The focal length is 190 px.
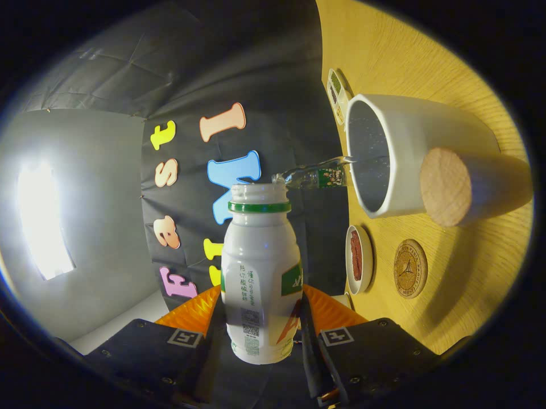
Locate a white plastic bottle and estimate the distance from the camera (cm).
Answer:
(262, 267), 8.8 cm

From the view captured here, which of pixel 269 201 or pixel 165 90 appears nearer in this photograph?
pixel 269 201

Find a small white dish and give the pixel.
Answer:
[359, 258]

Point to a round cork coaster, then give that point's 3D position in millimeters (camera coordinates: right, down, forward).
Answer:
(411,268), at (173, 88, 171)

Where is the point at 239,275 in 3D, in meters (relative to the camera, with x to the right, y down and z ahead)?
(-0.017, 0.043, 0.091)

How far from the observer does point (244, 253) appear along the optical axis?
0.091 meters

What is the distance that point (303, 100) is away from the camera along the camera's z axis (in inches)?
29.69

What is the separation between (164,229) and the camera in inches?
40.80

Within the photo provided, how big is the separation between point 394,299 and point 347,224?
534 mm

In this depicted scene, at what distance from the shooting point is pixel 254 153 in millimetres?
848

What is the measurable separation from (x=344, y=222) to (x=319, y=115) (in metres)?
0.559

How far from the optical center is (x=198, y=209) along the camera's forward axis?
3.107ft

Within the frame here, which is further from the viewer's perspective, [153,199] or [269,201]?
[153,199]

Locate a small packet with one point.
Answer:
(338, 94)

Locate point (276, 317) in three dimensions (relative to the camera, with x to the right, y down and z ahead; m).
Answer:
(0.003, 0.075, 0.090)

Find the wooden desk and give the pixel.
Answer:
(406, 51)

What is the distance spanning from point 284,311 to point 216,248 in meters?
0.895

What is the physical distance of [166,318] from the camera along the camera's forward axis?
69 millimetres

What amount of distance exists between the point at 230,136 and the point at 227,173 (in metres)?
0.229

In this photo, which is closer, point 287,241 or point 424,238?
point 287,241

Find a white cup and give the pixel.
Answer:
(406,154)

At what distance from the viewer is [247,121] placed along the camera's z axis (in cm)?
84.9

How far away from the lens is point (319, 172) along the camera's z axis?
1.249ft
